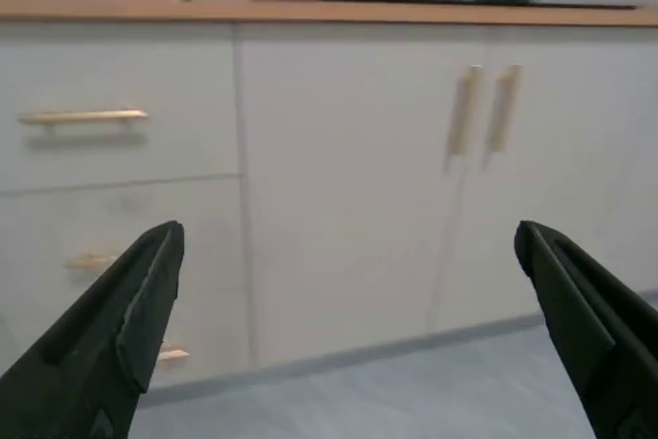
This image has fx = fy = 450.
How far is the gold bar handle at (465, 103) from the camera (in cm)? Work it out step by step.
Physical size ~ 16.2 cm
Opposite edges: (457, 153), (473, 65)
Apparent size = sqrt((473 - 457)**2 + (153 - 65)**2) = 89 px
Distance from the camera = focal length * physical size / apparent size = 450 * 16.2 / 89 = 81.9 cm
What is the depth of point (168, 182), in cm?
70.7
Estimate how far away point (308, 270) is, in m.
0.904
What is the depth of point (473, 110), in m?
0.813
